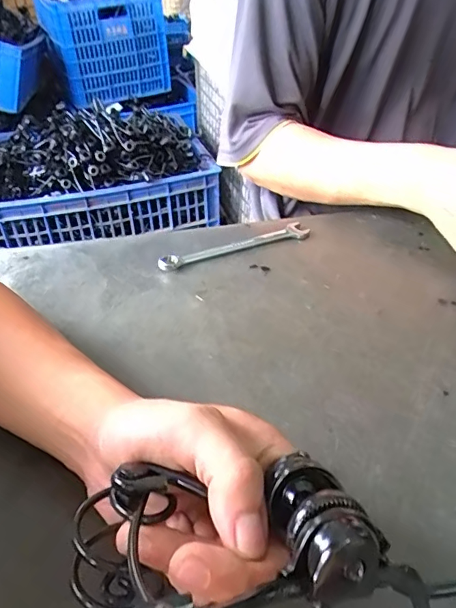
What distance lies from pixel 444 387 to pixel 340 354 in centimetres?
7.8

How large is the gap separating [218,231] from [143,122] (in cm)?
111.0

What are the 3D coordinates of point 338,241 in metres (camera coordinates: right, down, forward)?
(0.119, -0.067, 0.501)

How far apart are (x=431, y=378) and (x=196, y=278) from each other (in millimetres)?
223

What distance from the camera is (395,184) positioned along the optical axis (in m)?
0.461

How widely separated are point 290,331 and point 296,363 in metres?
0.036

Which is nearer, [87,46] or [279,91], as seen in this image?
[279,91]

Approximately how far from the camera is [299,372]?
354 millimetres

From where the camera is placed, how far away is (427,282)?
444 millimetres

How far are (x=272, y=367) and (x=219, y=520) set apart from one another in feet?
0.596

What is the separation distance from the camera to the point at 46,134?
139.4cm

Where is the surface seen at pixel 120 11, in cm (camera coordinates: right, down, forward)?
(-41.9, -113.6, 182.1)

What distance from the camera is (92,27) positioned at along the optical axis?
5.787ft

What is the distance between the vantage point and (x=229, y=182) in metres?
1.609

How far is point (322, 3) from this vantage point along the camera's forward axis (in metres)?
0.511

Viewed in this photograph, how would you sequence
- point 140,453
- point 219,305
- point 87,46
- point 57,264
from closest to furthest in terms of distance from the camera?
point 140,453 < point 219,305 < point 57,264 < point 87,46

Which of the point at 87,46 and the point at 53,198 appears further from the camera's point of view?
the point at 87,46

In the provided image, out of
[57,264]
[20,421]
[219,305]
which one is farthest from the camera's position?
[57,264]

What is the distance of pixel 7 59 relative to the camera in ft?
5.137

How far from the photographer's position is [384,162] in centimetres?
46.5

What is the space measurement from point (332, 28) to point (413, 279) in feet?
1.007

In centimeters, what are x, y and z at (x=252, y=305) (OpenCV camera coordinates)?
(2.2, 0.2, 42.1)

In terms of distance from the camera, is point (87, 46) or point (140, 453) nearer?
point (140, 453)
